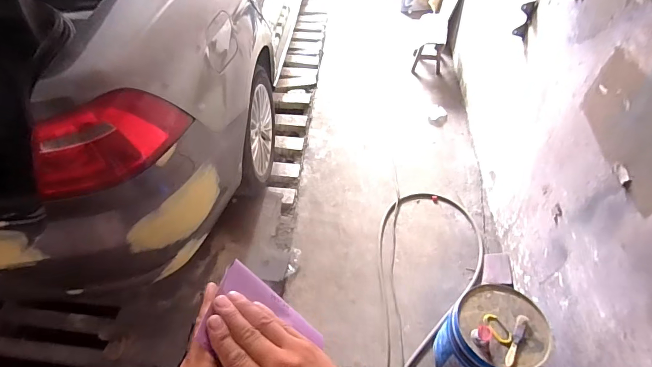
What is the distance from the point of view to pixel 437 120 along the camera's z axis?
2.33 meters

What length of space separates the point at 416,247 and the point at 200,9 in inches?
51.47

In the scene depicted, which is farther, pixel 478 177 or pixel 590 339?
pixel 478 177

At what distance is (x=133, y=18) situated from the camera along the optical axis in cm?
109.6

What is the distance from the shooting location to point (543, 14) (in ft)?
4.78

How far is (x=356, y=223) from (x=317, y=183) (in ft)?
1.11

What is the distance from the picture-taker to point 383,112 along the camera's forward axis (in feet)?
8.09

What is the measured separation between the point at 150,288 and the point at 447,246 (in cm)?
128.9

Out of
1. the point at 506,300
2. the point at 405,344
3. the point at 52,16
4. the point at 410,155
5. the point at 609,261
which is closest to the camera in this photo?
the point at 52,16

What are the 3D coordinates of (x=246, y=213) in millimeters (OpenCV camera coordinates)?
(-394, 151, 1772)

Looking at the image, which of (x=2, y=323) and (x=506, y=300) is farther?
(x=2, y=323)

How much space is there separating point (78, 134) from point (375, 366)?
1.20m

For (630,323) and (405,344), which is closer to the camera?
(630,323)

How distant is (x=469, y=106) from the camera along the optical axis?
2239mm

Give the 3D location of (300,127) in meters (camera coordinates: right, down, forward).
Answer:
(-0.165, -0.351, 2.332)

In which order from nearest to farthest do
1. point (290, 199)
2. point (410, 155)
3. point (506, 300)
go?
point (506, 300), point (290, 199), point (410, 155)

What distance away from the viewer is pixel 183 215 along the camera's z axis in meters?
1.07

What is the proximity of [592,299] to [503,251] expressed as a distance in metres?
0.58

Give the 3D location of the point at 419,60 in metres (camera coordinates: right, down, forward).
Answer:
(0.661, -0.873, 2.682)

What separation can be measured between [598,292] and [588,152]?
1.313ft

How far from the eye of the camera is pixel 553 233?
1272mm

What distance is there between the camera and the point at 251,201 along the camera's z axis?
1789mm

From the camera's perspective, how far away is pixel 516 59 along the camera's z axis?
65.79 inches
